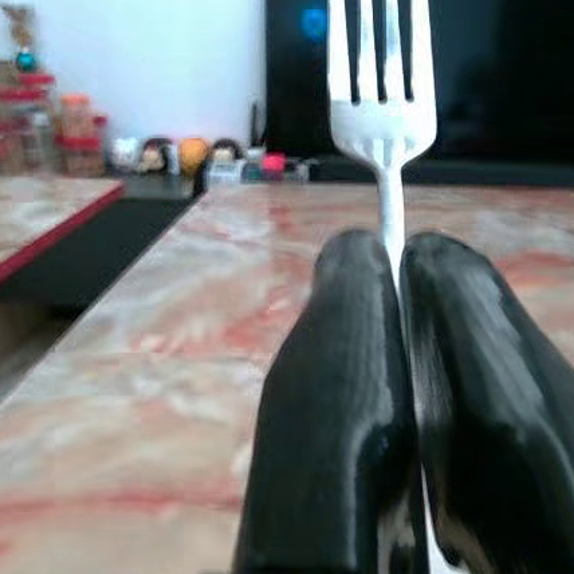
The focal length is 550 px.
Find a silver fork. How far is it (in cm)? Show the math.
Position in the image: (385, 134)
Edge pixels: (331, 127), (435, 122)
Apparent span = sqrt((435 - 331)^2 + (127 - 122)^2) = 104 px
Physical span: about 2.3 cm
Depth = focal length * physical span / apparent span = 550 * 2.3 / 104 = 12.2 cm
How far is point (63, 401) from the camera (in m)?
0.355
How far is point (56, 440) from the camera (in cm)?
31.9
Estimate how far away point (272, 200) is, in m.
0.838
